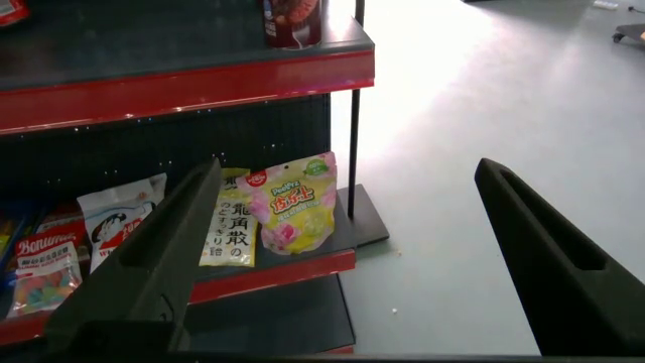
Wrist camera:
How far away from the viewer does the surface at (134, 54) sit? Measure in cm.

Approximately 36.2 centimeters.

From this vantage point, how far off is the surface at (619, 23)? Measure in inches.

About 105.0 inches.

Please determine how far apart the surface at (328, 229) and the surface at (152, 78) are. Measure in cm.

44.1 centimeters or so.

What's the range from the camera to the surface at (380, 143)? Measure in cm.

That's 168.9 centimeters.

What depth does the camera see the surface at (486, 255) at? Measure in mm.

Its depth is about 1304 millimeters.

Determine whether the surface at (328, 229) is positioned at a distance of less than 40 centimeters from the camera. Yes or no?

No

